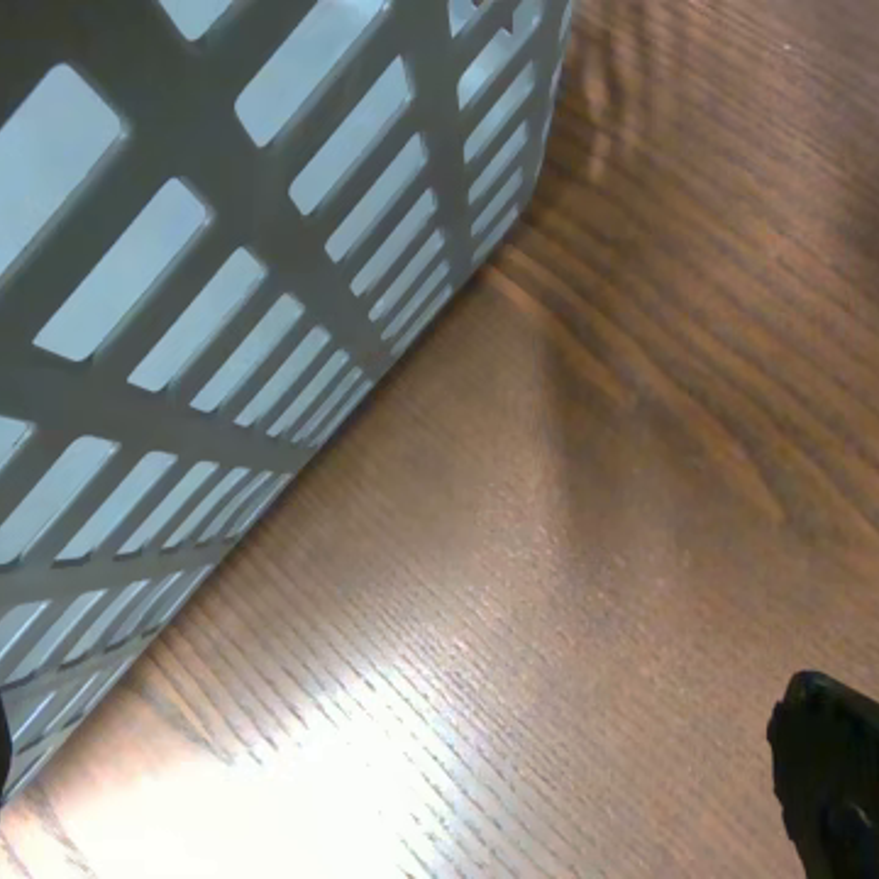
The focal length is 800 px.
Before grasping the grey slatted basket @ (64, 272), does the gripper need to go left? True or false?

true

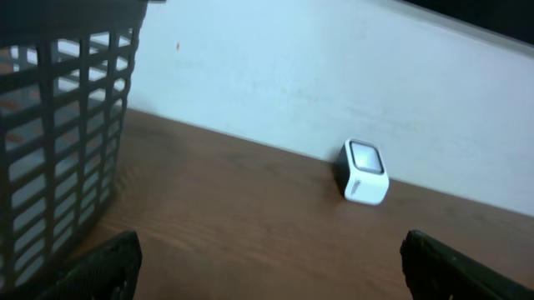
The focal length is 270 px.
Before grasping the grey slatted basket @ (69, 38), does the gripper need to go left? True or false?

true

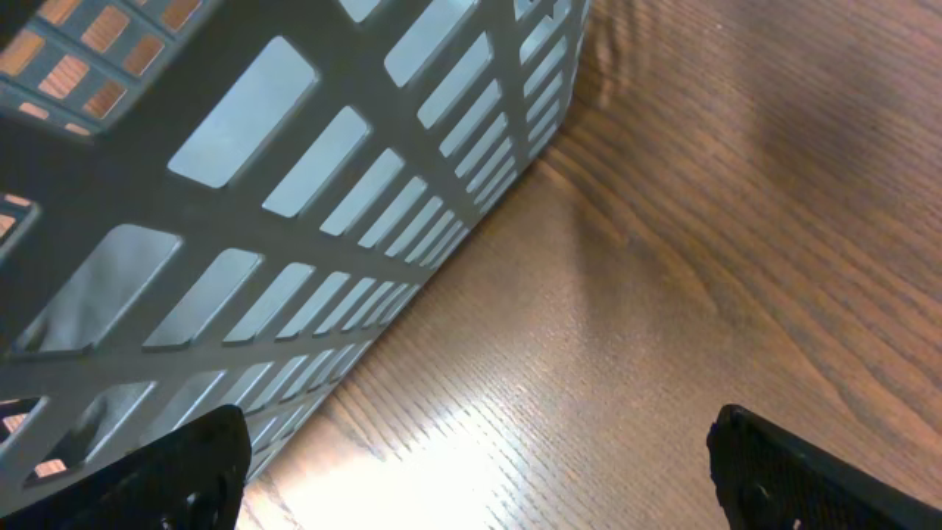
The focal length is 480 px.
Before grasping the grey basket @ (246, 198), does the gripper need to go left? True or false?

true

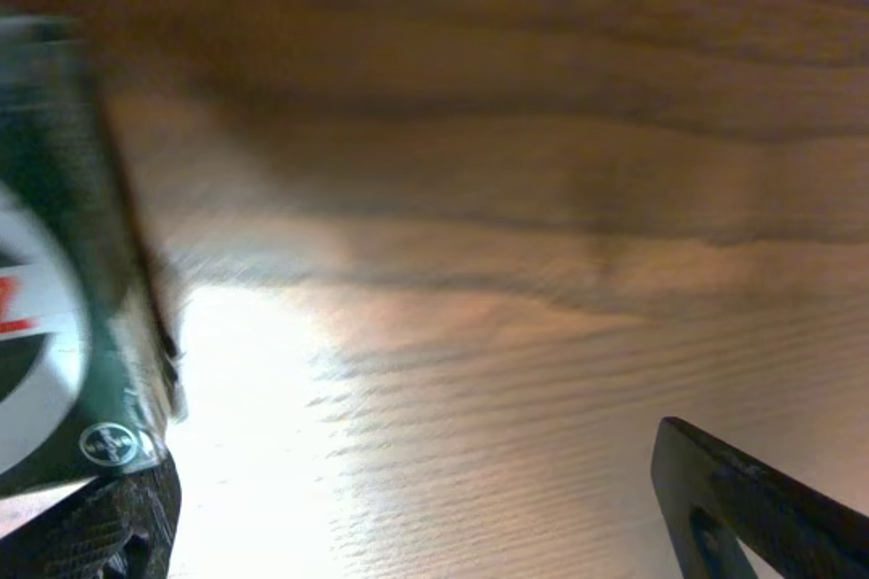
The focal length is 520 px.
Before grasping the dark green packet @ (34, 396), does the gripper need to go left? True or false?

true

